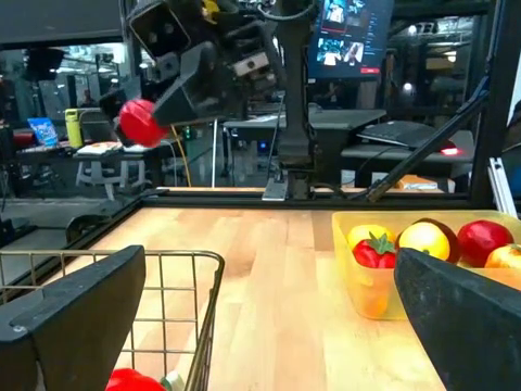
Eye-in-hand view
**How far left or right should I steer the arm to line up with the red fruit at x=483, y=235?
[a] left: 26.6 centimetres
[b] right: 26.6 centimetres**
[b] right: 26.6 centimetres

**How far left or right should I steer the arm to line up with the basket at x=167, y=347?
[a] left: 8.9 centimetres
[b] right: 8.9 centimetres**
[a] left: 8.9 centimetres

**would 10 centimetres of forward travel leave the gripper short of the red fruit at x=483, y=235
[a] Yes
[b] No**
[a] Yes

**would 36 centimetres of forward travel leave the gripper short of the basket at x=167, y=347
[a] No
[b] Yes**
[a] No

